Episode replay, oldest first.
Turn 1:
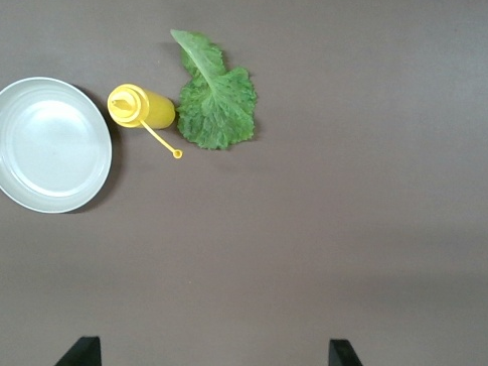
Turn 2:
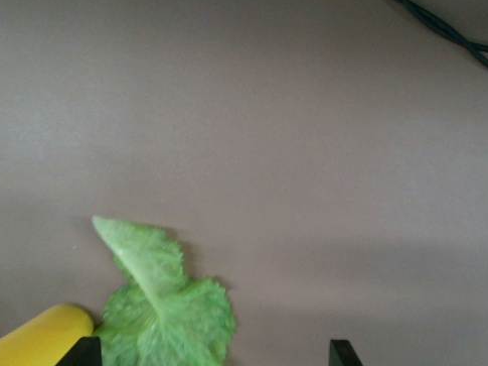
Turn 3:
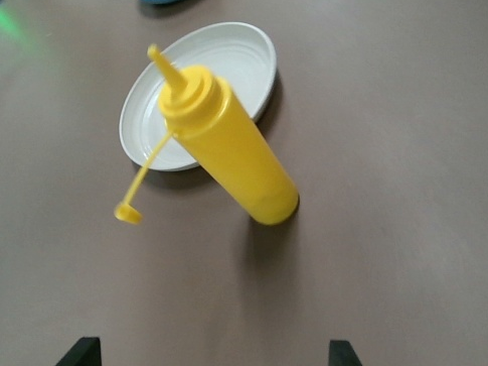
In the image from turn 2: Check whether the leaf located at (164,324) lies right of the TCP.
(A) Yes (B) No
(B)

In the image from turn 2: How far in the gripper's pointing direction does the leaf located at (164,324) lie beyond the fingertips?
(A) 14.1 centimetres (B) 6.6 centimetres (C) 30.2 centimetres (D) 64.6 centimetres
(A)

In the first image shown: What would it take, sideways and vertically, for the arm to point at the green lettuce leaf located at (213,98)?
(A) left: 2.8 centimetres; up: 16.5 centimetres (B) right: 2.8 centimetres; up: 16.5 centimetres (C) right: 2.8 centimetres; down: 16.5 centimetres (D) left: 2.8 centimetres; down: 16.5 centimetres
(A)

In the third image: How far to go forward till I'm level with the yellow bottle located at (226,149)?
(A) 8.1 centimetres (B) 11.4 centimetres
(A)

